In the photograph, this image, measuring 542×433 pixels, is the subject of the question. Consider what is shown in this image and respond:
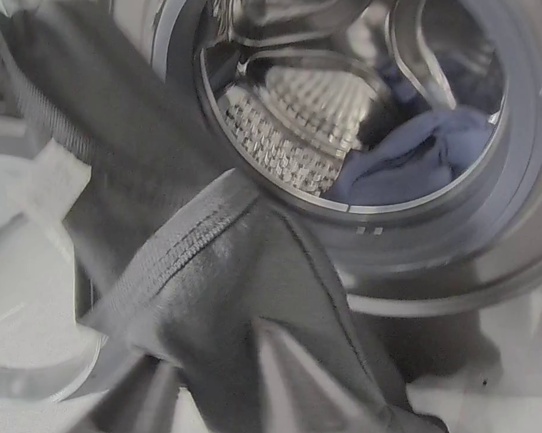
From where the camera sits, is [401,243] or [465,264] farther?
[401,243]

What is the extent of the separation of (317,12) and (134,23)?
0.30 meters

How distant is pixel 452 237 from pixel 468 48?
1.027ft

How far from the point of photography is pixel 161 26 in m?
0.21

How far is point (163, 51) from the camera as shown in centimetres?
22.8

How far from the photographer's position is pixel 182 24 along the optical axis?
213mm

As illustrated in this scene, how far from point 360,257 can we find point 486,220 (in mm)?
130

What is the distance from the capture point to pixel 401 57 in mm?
394

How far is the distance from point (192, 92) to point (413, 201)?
269mm

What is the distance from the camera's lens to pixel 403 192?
338 millimetres

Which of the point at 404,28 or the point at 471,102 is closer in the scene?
the point at 404,28

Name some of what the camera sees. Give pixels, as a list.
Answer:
- dark grey garment (215,272)

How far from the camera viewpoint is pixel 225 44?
0.49 m

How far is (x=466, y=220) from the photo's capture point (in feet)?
0.74

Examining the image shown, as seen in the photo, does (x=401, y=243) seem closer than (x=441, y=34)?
Yes

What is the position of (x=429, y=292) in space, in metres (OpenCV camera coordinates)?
(0.159, 0.079, 0.298)

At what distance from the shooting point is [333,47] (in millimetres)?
432

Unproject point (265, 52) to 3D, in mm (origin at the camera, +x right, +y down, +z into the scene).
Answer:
(-1, -289, 496)
